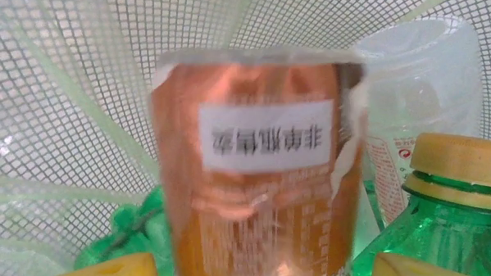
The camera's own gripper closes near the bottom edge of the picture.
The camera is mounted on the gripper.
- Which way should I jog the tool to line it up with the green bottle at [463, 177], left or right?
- Right
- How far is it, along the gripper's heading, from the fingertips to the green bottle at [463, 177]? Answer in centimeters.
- 1.0 cm
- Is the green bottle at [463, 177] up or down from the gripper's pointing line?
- Up
